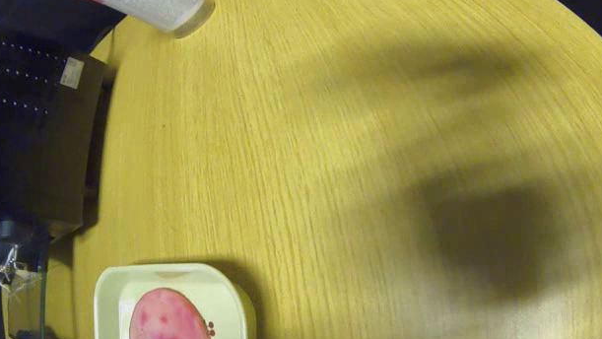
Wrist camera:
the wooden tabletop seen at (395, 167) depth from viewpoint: 14.2cm
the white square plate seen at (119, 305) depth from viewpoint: 19.0cm
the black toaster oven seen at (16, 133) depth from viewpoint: 21.1cm
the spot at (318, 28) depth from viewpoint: 19.5cm
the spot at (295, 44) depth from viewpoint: 20.0cm
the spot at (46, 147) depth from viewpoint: 23.9cm
